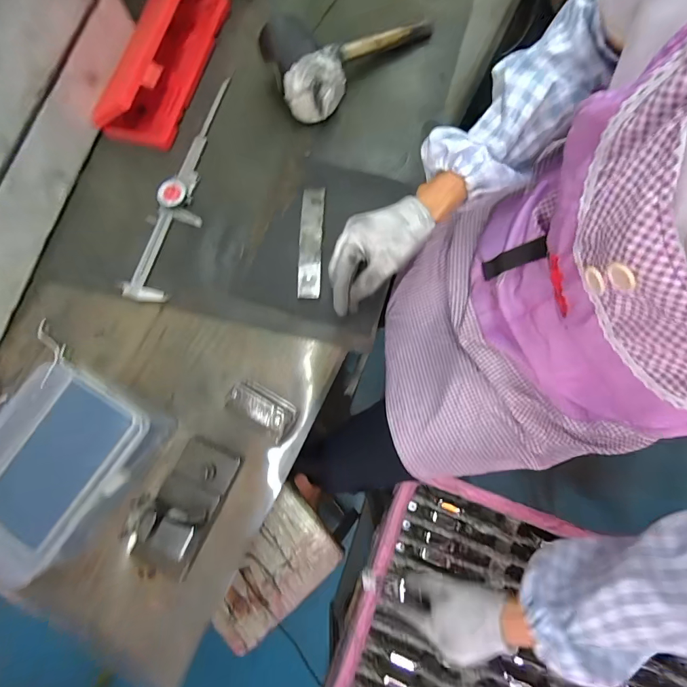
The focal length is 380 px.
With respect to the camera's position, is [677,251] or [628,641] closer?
[677,251]

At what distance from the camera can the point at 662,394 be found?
0.839ft

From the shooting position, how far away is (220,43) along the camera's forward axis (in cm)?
55.6

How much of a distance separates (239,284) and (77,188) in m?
0.26

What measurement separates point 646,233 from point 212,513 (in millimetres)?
418

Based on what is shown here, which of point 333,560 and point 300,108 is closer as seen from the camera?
point 300,108

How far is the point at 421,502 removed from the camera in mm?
670

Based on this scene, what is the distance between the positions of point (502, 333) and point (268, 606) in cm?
69.5

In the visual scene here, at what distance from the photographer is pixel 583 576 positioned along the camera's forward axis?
385mm

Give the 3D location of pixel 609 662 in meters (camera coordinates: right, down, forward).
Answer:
(0.258, 0.309, 0.371)

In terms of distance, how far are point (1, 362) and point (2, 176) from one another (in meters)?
0.22

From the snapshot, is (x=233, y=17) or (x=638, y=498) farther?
(x=638, y=498)

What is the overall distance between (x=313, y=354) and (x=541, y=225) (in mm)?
285

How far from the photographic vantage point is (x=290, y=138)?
0.51m

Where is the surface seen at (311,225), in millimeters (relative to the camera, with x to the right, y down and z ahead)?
(-37, -140, 455)

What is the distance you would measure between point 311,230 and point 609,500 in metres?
1.16

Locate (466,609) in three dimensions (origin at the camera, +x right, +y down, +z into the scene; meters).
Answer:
(0.128, 0.278, 0.400)

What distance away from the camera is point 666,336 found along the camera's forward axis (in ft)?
0.77

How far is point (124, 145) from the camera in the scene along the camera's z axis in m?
0.52

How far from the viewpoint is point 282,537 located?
790 mm

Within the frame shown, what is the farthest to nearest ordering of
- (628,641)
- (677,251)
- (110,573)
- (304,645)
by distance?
(304,645), (110,573), (628,641), (677,251)

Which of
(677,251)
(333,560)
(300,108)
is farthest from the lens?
(333,560)

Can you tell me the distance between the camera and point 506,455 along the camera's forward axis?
20.46 inches
